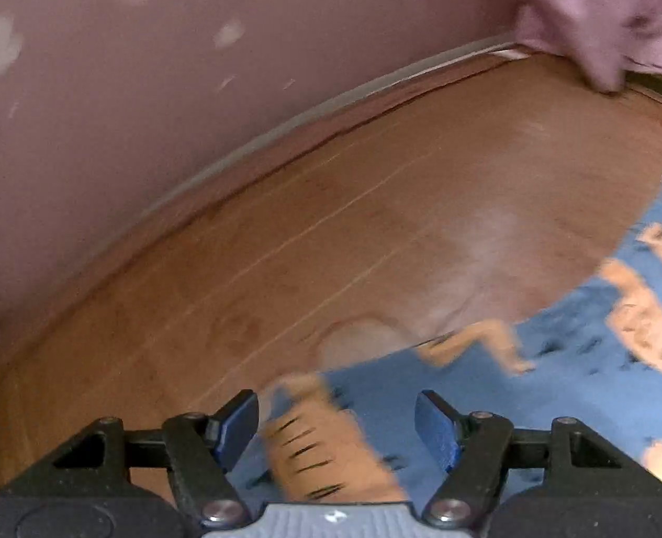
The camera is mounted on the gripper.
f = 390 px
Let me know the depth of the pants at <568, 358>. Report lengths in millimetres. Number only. 169
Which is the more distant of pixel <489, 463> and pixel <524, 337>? pixel <524, 337>
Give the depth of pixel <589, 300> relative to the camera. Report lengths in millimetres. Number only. 182
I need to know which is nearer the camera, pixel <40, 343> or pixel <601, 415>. pixel <601, 415>
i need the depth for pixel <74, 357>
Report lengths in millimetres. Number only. 231
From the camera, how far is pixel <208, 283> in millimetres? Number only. 258
